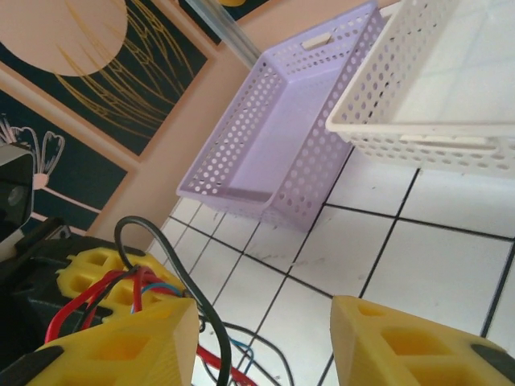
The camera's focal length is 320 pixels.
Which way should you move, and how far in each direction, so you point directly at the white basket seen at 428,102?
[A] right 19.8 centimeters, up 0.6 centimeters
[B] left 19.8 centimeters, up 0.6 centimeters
A

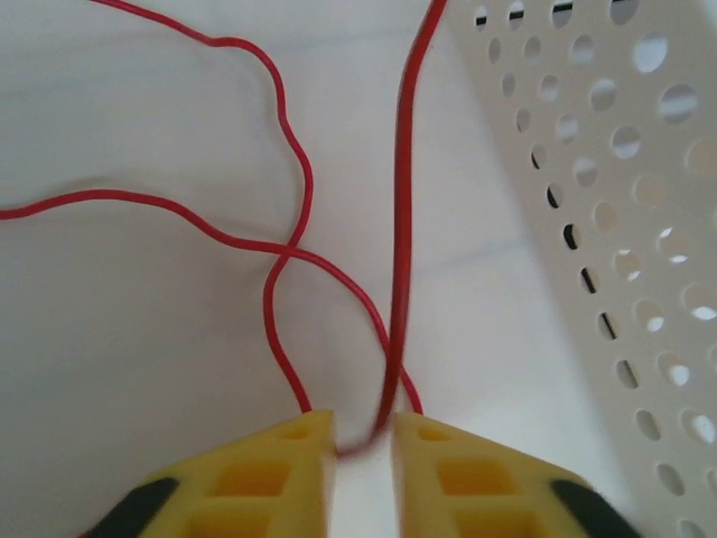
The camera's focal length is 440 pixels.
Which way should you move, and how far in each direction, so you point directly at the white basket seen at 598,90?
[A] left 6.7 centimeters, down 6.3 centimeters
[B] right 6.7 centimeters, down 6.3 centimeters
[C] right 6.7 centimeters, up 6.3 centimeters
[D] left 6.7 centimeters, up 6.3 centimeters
C

